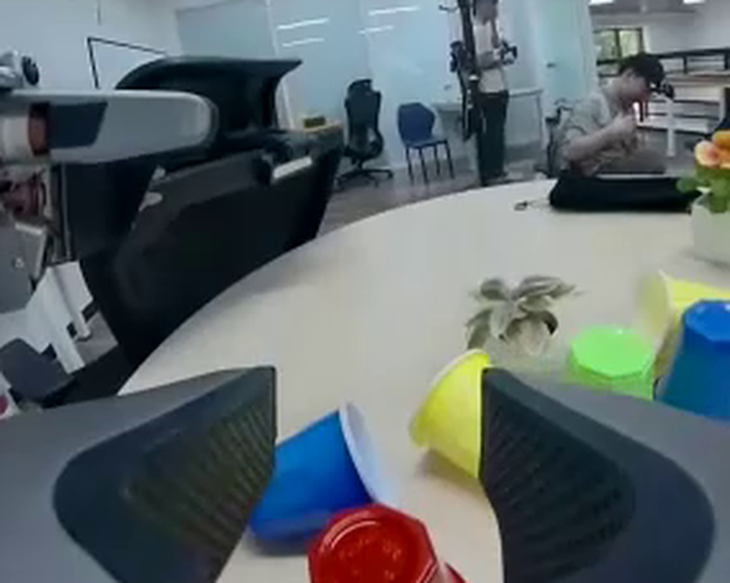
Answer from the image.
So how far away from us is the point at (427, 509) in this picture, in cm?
23.4 centimetres from the camera.
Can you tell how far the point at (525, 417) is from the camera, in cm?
I'd estimate 8.5 centimetres.
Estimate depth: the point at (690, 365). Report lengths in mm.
Maybe 200 millimetres.
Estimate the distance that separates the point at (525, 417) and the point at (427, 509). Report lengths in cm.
Just about 18.3 centimetres.
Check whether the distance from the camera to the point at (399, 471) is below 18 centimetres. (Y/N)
N
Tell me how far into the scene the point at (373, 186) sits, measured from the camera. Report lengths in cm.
405.1 centimetres or so.
